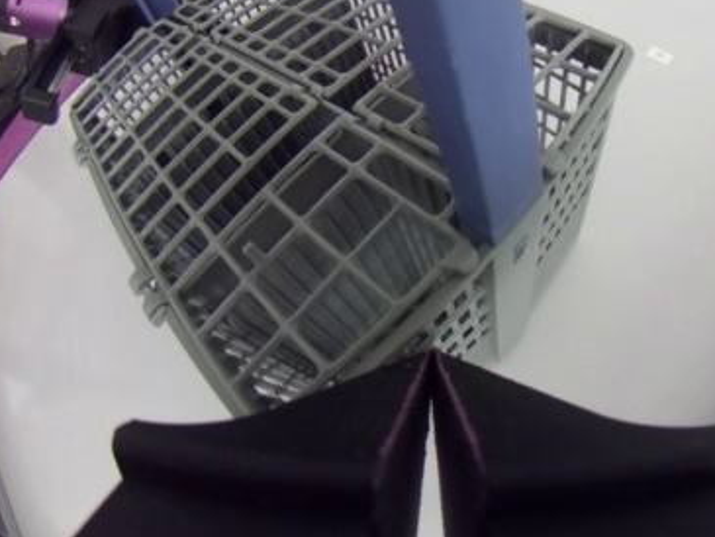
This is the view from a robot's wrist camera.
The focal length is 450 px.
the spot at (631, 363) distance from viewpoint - 17.2 cm
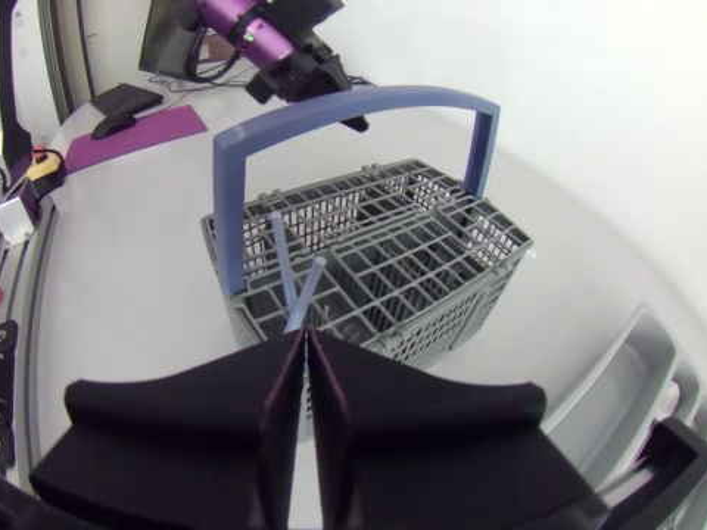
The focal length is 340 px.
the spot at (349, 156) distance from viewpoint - 57.5 cm
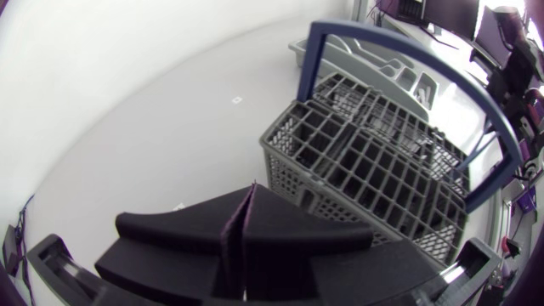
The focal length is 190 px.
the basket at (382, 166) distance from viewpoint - 14.8 cm
